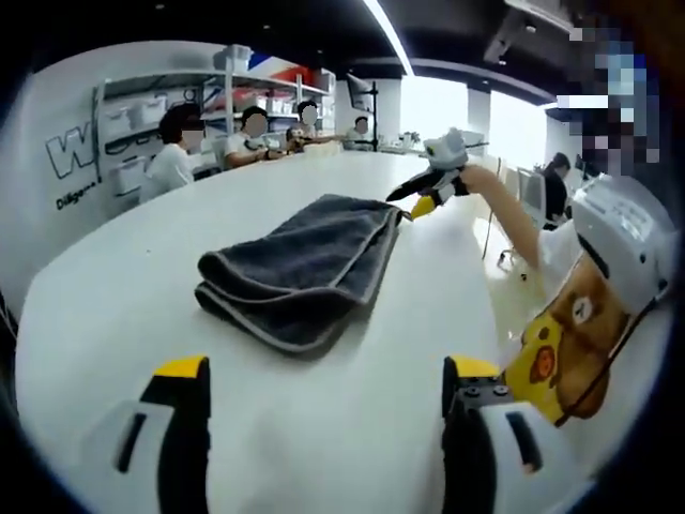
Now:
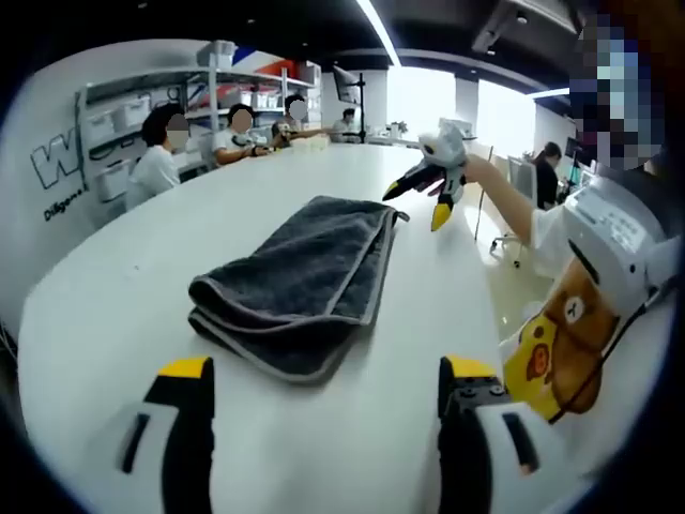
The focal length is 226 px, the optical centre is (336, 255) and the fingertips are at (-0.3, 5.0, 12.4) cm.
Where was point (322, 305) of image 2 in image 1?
[323, 285]
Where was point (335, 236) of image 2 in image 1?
[340, 227]
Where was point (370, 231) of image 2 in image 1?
[374, 226]
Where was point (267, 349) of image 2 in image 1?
[267, 319]
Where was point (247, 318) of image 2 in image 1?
[251, 289]
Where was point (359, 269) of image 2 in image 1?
[360, 257]
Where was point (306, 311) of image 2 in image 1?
[308, 288]
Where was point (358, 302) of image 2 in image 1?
[358, 286]
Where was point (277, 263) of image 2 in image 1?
[284, 247]
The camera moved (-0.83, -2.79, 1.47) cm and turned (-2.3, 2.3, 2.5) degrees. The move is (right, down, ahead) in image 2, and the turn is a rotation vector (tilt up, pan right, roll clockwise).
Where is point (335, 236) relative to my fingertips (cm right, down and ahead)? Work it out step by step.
In image 1: (340, 227)
Lens distortion: small
Corrected for the turn = (340, 227) rotated by (2.3, -2.3, -2.5) degrees = (329, 218)
Parallax in y = 218 - 236 = -18 px
Pixels from centre = 218 - 255 = -37 px
Depth = (focal length * move down - pixels from centre * move ahead) / parallax = (226 * (-2.79) - (-37) * 1.47) / (-18) = (-630.54 - (-54.39)) / (-18) = -576.15 / (-18) = 32.0 cm
Right of the camera = (x - centre x) * depth / focal length = (335 - 336) * 32.0 / 226 = -0.1 cm
Down from the camera = (y - centre y) * depth / focal length = (236 - 255) * 32.0 / 226 = -2.7 cm
From the fingertips = (right, down, depth) - fingertips = (-0.1, -2.7, 32.0) - (-0.3, 5.0, 12.4) = (0.2, -7.7, 19.6) cm
Would closing now pinch that exact spot? no
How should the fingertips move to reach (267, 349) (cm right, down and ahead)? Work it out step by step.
In image 1: (267, 319)
Lens distortion: too large to triangulate
Depth ≈ 18.0 cm
Right of the camera ≈ -6.1 cm
Down from the camera ≈ 8.2 cm
From the fingertips = (right, down, depth) - fingertips = (-6.1, 8.2, 18.0) - (-0.3, 5.0, 12.4) = (-5.8, 3.2, 5.6) cm
Would closing now pinch that exact spot? no
